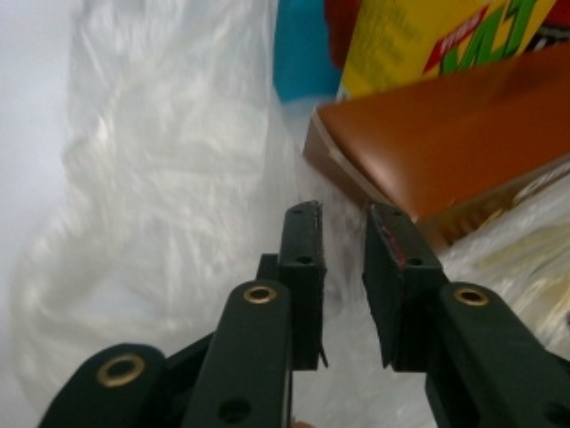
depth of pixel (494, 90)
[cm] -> 13.6 centimetres
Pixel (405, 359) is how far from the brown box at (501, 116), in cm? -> 9.6 centimetres
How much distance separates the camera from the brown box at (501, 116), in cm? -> 12.7 centimetres
